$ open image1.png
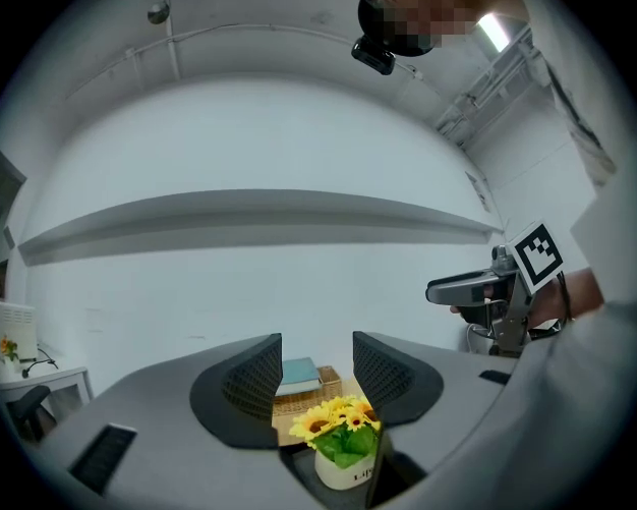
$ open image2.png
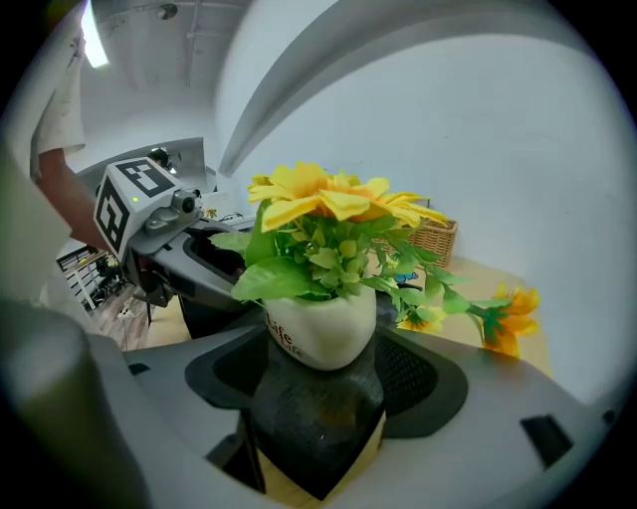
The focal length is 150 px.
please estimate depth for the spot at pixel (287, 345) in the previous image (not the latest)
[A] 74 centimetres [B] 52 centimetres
[B] 52 centimetres
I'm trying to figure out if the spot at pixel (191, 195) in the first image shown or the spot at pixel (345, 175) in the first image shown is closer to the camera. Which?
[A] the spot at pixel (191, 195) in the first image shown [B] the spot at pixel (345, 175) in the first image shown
[A] the spot at pixel (191, 195) in the first image shown
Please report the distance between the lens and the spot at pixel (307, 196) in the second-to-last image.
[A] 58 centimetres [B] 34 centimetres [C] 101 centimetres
[A] 58 centimetres
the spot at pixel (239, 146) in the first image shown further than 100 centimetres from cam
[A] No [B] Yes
[A] No
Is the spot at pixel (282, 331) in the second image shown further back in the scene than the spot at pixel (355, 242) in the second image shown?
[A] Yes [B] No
[A] Yes
